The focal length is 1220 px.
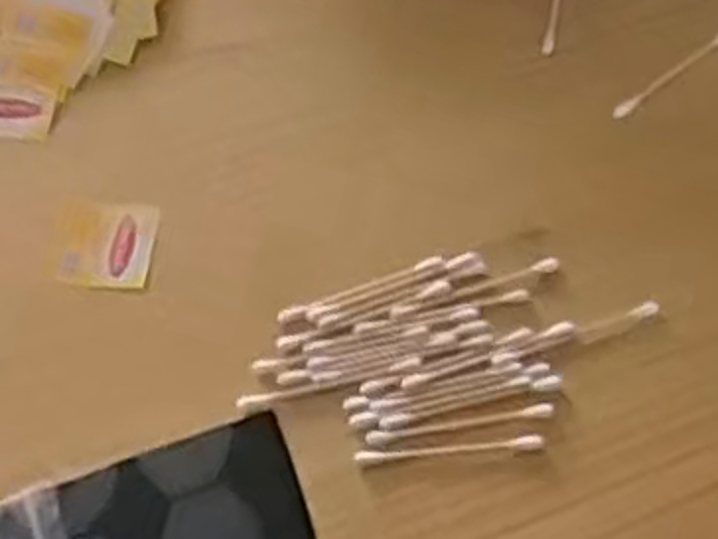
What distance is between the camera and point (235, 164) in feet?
1.797

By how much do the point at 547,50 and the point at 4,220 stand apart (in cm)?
24.8

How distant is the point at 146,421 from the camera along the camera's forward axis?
1.633ft

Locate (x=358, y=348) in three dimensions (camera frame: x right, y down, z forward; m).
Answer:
(0.000, 0.032, 0.495)

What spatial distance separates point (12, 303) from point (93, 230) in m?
0.044

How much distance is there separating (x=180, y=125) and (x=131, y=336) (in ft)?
0.340

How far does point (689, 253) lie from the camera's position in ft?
1.646

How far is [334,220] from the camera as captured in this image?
20.79 inches

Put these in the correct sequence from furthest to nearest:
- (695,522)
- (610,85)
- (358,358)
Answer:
(610,85), (358,358), (695,522)

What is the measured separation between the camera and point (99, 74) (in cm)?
57.8

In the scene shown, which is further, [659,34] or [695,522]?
[659,34]

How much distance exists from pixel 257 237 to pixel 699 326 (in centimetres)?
19.0

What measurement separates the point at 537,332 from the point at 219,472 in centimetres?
13.7

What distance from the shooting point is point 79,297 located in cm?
52.6

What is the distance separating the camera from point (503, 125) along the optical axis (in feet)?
1.777

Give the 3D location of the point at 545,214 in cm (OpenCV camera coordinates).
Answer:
(8.1, -2.4, 52.2)

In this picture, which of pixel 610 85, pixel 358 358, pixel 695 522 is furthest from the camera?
pixel 610 85

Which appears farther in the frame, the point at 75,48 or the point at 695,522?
the point at 75,48

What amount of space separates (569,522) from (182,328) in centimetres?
17.7

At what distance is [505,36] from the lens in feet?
1.840

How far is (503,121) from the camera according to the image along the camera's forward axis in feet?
1.779

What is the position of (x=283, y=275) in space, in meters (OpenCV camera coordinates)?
(-0.031, 0.003, 0.517)

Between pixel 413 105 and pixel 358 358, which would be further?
pixel 413 105
